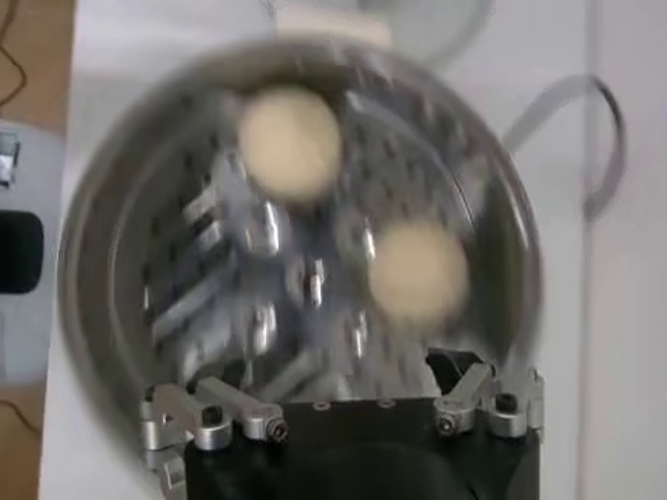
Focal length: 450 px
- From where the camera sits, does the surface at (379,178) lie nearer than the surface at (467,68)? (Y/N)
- Y
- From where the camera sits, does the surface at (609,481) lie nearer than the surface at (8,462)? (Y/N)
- Y
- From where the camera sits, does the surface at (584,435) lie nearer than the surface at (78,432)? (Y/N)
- N
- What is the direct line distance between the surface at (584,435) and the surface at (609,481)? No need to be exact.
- Straight line: 58 mm.
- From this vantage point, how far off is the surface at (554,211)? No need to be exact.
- 504 mm, roughly.
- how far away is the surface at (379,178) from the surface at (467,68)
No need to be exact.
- About 235 mm.
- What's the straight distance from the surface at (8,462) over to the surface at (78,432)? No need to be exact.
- Around 858 mm, point to point.
